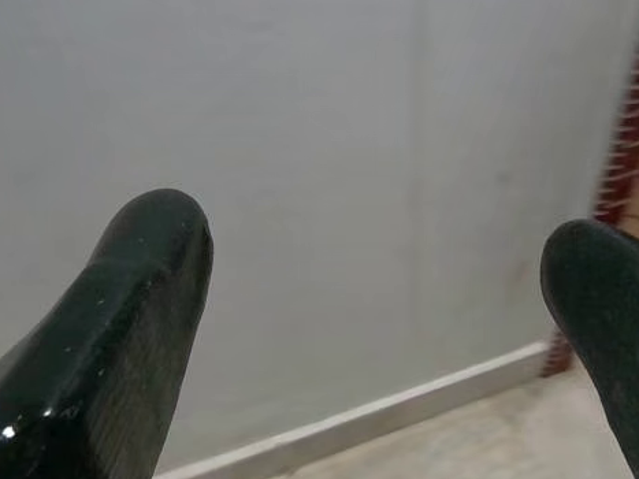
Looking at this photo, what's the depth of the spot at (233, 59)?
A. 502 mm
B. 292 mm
A

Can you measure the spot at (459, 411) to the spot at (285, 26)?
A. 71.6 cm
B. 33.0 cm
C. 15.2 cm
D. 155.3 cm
A

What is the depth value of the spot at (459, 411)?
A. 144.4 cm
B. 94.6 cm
B

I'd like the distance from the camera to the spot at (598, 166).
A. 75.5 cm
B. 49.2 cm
A

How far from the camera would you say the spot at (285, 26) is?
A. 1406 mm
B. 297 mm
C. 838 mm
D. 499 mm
D

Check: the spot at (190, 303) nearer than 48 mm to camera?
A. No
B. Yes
A

